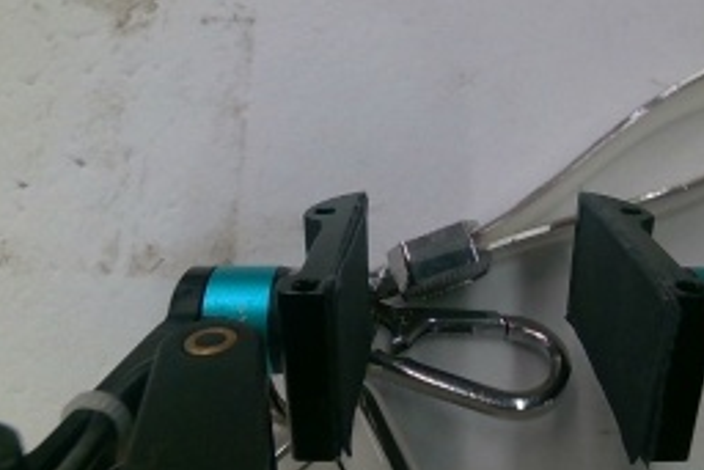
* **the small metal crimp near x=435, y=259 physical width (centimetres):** 1.1
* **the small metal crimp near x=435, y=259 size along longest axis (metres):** 0.018
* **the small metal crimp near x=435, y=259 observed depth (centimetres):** 11.9
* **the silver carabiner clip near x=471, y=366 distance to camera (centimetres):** 11.8
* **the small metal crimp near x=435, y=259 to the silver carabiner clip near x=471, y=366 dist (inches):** 0.9
